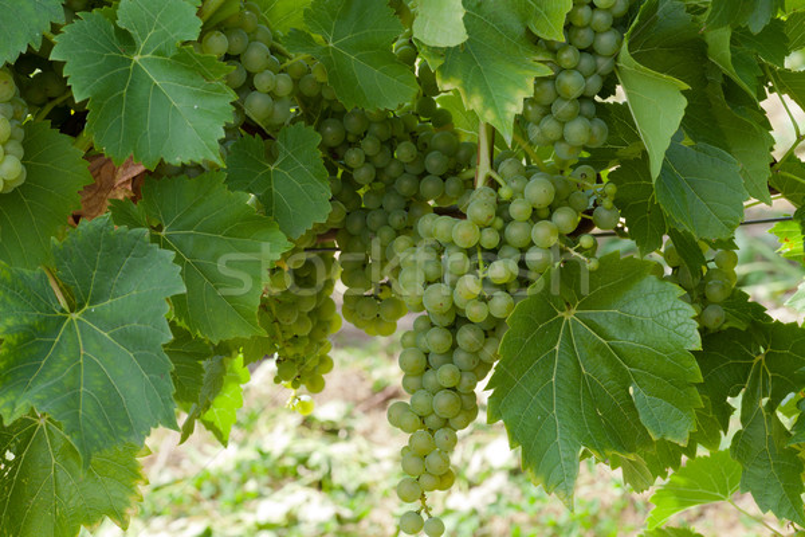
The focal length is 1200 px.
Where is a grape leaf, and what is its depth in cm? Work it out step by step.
Pixel: (596, 368)
Opposite edges: (523, 465), (666, 282)
Apparent size = √((666 - 523)² + (465 - 282)²) = 232 px
Actual size ≈ 12.1 cm
Distance from the camera = focal length · actual size / apparent size = 1200 · 12.1 / 232 = 62.6 cm
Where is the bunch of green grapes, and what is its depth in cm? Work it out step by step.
Pixel: (387, 200)
Opposite edges: (362, 329), (405, 114)
Apparent size = √((405 - 362)² + (329 - 114)²) = 219 px
Actual size ≈ 12.8 cm
Distance from the camera = focal length · actual size / apparent size = 1200 · 12.8 / 219 = 70.1 cm
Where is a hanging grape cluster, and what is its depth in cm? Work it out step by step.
Pixel: (705, 282)
Opposite edges: (671, 240), (723, 326)
Apparent size = √((723 - 671)² + (326 - 240)²) = 100 px
Actual size ≈ 5.8 cm
Distance from the camera = focal length · actual size / apparent size = 1200 · 5.8 / 100 = 69.6 cm
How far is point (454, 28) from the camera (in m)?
0.574
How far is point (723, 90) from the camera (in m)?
0.648
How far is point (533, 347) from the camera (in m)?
0.631
